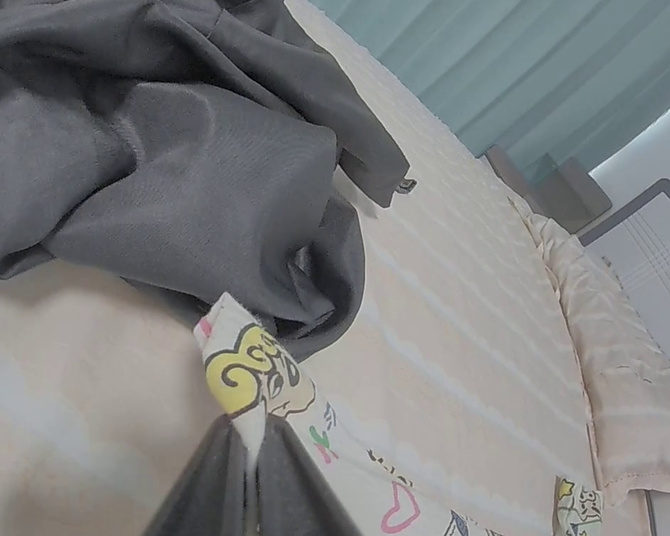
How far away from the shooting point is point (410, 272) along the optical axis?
329mm

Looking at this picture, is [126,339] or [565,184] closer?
[126,339]

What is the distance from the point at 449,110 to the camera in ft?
4.231

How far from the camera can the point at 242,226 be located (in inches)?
4.67

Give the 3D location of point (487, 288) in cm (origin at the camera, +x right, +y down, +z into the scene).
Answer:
(19.2, 2.7, 46.0)

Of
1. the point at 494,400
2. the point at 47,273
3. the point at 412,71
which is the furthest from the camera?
the point at 412,71

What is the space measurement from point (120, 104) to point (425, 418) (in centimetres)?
25.0

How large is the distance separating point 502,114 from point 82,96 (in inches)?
57.74

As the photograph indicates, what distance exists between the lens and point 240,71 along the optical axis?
0.148m

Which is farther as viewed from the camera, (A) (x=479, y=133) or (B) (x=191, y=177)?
(A) (x=479, y=133)

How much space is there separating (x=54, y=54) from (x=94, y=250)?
6.8 cm

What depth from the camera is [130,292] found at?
139mm

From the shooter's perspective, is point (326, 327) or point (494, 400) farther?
point (494, 400)

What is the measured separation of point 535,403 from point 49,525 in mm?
451

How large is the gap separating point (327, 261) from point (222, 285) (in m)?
0.075

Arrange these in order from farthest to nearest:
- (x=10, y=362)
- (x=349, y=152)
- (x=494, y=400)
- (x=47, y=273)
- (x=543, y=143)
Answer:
(x=543, y=143)
(x=494, y=400)
(x=349, y=152)
(x=47, y=273)
(x=10, y=362)

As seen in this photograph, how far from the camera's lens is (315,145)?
157 millimetres

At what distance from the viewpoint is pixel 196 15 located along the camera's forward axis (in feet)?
0.411

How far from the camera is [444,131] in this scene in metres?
0.898

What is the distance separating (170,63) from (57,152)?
0.219 feet

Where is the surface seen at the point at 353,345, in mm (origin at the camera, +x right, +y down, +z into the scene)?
(12, 47, 226)

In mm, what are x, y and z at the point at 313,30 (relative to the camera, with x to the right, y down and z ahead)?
(-24, -458, 626)

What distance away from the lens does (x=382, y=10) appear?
3.497 feet
